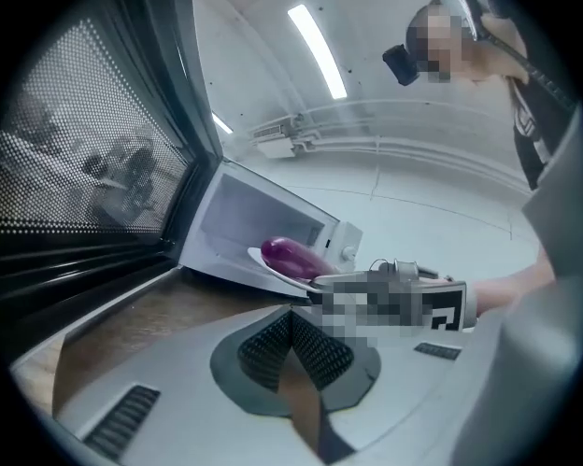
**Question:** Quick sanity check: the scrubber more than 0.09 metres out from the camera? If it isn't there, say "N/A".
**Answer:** N/A

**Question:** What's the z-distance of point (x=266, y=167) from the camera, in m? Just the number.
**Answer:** 3.61

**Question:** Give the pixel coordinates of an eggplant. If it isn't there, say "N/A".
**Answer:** (x=289, y=257)

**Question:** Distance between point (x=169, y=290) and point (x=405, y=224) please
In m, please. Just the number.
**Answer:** 2.40

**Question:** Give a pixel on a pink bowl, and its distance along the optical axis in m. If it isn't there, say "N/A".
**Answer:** N/A

